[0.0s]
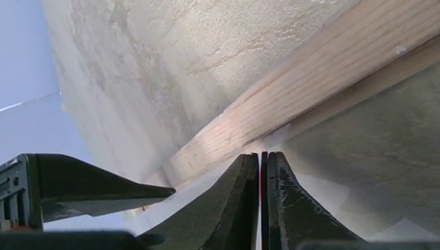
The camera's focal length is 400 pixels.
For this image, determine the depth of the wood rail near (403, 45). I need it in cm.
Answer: 8.7 cm
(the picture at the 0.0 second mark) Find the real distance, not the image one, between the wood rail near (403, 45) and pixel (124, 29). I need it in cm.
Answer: 21.4 cm
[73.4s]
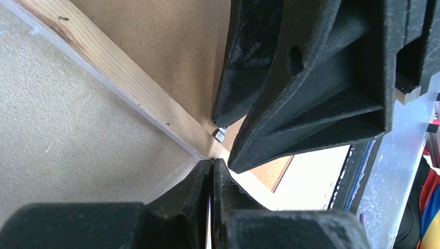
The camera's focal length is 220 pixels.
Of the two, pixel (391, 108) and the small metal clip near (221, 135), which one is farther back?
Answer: the small metal clip near (221, 135)
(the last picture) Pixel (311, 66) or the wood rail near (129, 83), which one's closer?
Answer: pixel (311, 66)
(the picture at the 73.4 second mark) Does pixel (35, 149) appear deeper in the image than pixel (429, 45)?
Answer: yep
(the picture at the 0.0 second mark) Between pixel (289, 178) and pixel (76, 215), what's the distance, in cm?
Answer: 13.8 cm
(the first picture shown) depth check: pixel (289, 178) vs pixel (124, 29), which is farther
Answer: pixel (124, 29)
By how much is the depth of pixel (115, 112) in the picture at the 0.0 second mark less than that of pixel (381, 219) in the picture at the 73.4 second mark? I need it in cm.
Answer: 15.1 cm
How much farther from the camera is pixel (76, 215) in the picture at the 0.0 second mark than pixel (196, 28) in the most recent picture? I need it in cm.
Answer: 8.0 cm
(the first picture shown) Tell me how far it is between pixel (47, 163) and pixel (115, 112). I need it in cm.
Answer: 19.9 cm
